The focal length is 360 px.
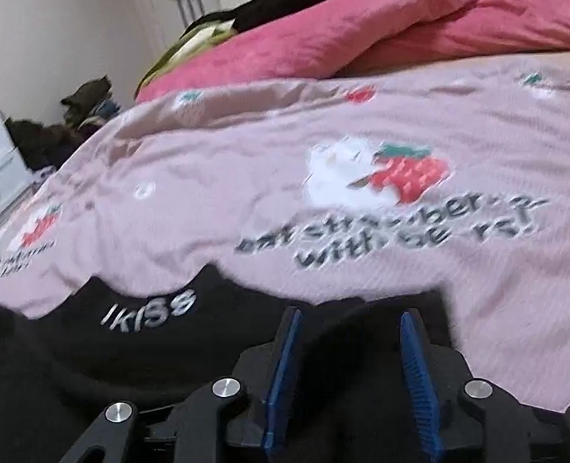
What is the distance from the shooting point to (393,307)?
0.601 ft

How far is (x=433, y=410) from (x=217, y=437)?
1.87 inches

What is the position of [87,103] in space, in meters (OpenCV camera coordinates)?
(-1.253, -0.764, 1.906)

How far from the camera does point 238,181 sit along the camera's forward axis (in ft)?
1.35

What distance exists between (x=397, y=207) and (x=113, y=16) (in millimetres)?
3215

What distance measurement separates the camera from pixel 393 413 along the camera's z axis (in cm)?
14.4

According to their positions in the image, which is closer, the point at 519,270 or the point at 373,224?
the point at 519,270

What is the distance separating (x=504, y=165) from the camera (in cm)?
27.7

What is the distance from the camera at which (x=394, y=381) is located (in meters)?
0.15

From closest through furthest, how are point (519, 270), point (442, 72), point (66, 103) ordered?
point (519, 270), point (442, 72), point (66, 103)

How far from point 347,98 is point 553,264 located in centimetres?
43.0

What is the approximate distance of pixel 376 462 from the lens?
5.11 inches

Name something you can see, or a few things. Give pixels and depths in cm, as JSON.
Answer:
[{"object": "pink quilt", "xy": [414, 13], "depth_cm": 63.3}]

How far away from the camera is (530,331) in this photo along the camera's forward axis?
15.6 cm

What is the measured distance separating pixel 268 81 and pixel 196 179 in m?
0.27

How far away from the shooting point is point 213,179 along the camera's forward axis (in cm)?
43.1

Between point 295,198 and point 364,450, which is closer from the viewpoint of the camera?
point 364,450

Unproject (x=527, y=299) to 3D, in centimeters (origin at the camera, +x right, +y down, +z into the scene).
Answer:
(13.6, 4.0, 17.0)
